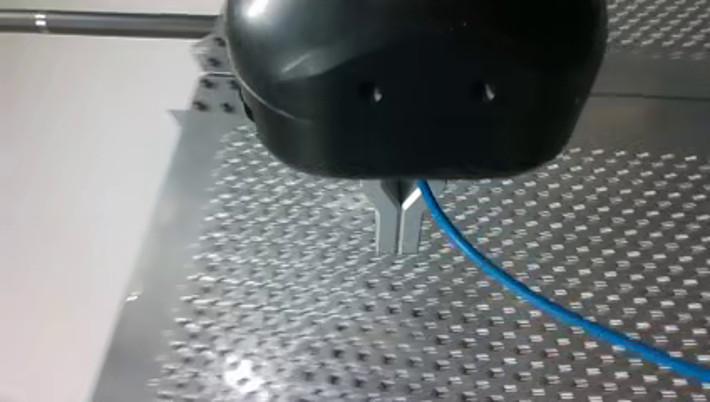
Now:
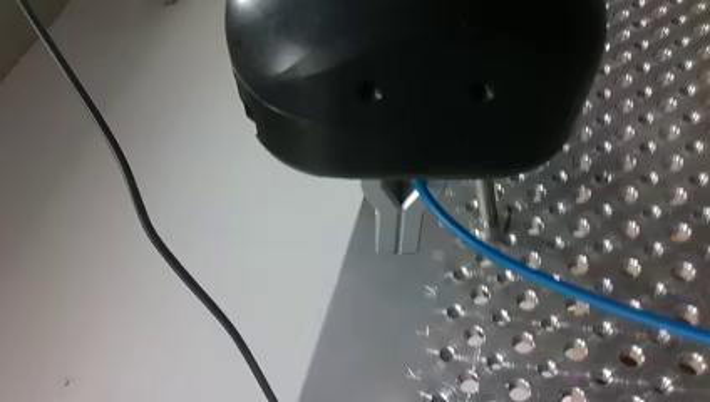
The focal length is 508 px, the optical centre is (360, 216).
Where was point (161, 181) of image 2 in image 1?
out of view
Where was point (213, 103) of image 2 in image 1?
out of view
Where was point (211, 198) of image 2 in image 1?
out of view
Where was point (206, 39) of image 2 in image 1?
out of view
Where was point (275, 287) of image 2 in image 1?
out of view
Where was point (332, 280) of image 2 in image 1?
out of view
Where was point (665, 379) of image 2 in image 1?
out of view
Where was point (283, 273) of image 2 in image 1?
out of view
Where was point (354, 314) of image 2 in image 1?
out of view
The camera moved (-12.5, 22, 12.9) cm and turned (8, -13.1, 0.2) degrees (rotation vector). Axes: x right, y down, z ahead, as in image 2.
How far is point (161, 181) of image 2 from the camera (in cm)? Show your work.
In image 1: out of view, so can't triangulate
Depth ≈ 35.4 cm
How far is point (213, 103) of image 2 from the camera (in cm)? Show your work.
In image 1: out of view, so can't triangulate
Depth ≈ 39.5 cm
